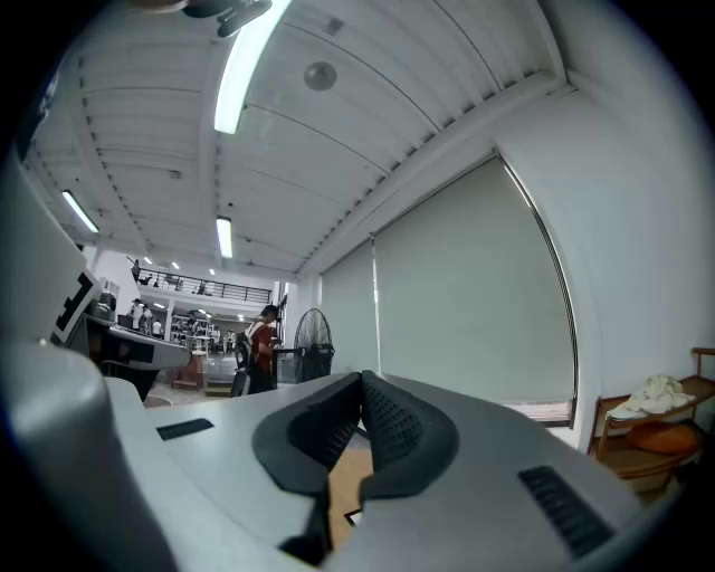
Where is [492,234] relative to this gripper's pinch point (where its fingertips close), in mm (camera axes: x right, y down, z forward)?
(1175, -508, 1133)

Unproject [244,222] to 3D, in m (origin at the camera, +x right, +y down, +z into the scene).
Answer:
(-2.137, -1.167, 2.694)

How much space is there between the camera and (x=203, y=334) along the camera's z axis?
5415mm

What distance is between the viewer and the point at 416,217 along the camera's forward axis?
198.2 centimetres

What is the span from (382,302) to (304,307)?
265.6 centimetres

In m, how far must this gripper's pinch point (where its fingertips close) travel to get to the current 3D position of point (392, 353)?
2.04

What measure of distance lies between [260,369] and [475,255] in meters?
2.78

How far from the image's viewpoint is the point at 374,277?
97.23 inches

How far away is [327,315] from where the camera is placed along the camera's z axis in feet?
11.69

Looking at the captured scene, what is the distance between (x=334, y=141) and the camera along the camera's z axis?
155.7 centimetres

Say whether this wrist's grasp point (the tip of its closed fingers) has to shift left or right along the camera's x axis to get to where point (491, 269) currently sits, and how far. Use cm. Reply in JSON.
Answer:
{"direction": "right", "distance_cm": 112.0}

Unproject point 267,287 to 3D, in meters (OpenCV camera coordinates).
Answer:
(-4.194, 0.091, 7.210)

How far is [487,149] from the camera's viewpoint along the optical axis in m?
1.20

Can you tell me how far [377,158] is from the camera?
1.79m

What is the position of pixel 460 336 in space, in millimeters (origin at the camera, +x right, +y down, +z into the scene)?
(903, 456, 1349)

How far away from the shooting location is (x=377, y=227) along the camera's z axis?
2.51m

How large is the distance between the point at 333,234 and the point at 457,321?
2565 mm

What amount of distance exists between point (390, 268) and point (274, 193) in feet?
6.66

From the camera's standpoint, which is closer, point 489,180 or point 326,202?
point 489,180

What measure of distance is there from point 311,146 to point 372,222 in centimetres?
133.1

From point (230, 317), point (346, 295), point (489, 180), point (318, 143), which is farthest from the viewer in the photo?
point (230, 317)

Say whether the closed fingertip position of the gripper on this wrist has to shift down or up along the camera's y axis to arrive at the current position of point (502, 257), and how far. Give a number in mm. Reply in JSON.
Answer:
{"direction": "up", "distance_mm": 287}

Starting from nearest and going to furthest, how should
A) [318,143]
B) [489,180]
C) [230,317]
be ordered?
1. [489,180]
2. [318,143]
3. [230,317]

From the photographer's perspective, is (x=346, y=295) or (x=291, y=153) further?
(x=346, y=295)

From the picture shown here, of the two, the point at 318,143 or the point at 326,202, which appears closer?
the point at 318,143

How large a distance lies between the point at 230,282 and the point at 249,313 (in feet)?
5.21

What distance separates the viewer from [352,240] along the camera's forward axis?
291.7 centimetres
